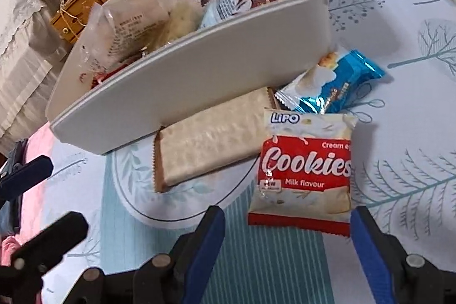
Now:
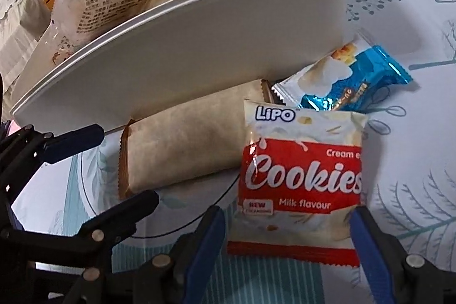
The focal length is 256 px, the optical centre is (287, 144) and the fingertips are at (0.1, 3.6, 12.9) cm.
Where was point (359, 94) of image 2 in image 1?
[343, 92]
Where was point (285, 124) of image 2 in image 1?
[292, 124]
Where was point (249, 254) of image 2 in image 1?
[265, 224]
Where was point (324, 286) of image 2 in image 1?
[326, 251]
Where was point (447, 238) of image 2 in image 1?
[424, 202]
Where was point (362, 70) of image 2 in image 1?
[344, 73]
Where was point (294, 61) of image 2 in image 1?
[290, 69]
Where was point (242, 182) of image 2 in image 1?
[259, 168]
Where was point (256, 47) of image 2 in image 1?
[260, 63]
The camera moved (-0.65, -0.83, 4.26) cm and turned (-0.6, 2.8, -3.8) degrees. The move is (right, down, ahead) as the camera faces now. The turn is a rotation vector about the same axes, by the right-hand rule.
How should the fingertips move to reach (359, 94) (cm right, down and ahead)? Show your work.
Same point in image 1: (343, 92)
Lens distortion: small
Corrected for the turn = (343, 92) rotated by (0.6, -2.8, 3.8) degrees = (334, 93)
Parallax in x = 334 - 359 = -25 px
Pixels from centre = 334 - 287 = 47 px
Depth = (focal length * move right - pixels from centre * move ahead) / parallax = (256 * (-0.65) - 47 * 4.26) / (-25) = (-166.4 - 200.22) / (-25) = -366.62 / (-25) = 14.7 cm
Right of the camera ≈ 4.3 cm
Down from the camera ≈ -2.9 cm
Offset = (right, down, depth) - fingertips = (4.3, -2.9, 14.7) - (0.1, 3.6, 12.9) = (4.2, -6.5, 1.8) cm
Between the fingers? no
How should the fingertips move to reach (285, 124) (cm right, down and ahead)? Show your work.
Same point in image 1: (292, 124)
Lens distortion: small
Corrected for the turn = (292, 124) rotated by (0.6, -2.8, 3.8) degrees = (281, 121)
Parallax in x = 281 - 285 = -4 px, too small to triangulate
Depth ≈ 12.8 cm
Right of the camera = (x - centre x) * depth / focal length = (285 - 287) * 12.8 / 256 = -0.1 cm
Down from the camera = (y - centre y) * depth / focal length = (124 - 144) * 12.8 / 256 = -1.0 cm
Offset = (right, down, depth) - fingertips = (-0.1, -1.0, 12.8) - (0.1, 3.6, 12.9) = (-0.2, -4.6, -0.1) cm
Between the fingers? no
